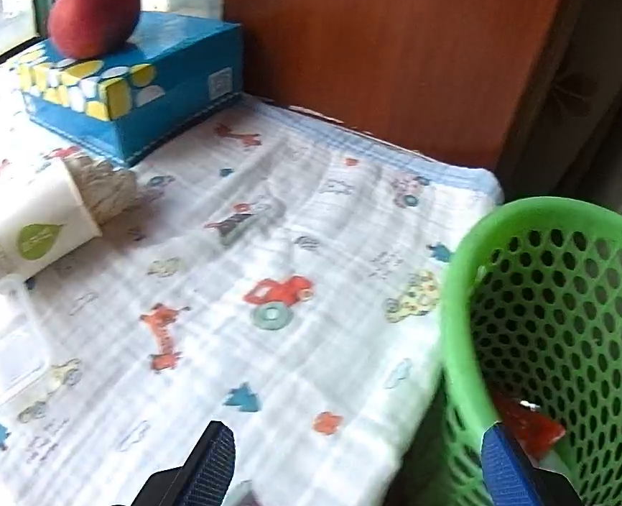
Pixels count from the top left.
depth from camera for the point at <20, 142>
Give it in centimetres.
I'd estimate 39.9 cm.
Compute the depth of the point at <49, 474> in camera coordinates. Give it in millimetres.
That's 182 mm.
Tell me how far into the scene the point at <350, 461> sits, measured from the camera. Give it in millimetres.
About 194 mm from the camera.
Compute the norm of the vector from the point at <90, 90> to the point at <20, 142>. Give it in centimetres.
Roughly 17.0 cm in a straight line.
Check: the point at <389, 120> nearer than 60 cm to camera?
yes
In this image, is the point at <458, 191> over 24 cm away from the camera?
yes
